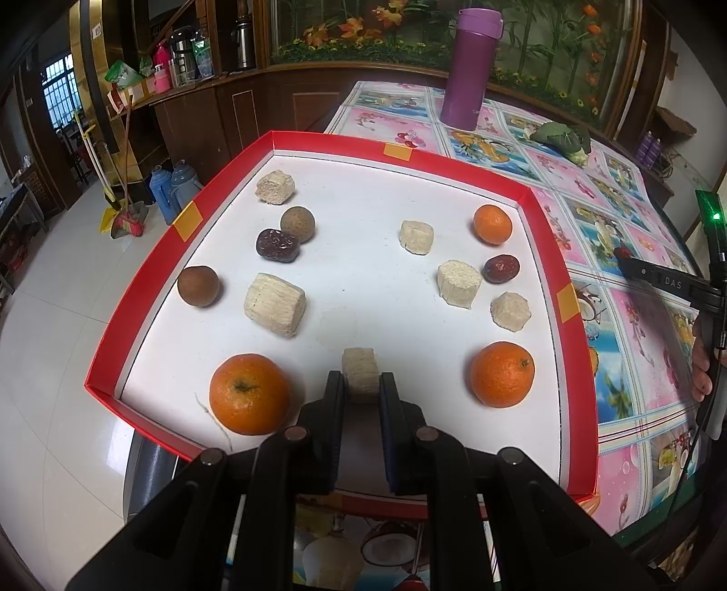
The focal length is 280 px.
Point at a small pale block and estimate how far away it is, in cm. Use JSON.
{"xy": [273, 302], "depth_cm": 12.5}
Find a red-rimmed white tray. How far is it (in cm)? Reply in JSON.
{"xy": [372, 294], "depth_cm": 15.9}
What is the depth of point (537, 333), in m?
0.157
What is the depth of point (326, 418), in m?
0.088
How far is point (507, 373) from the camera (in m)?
0.109
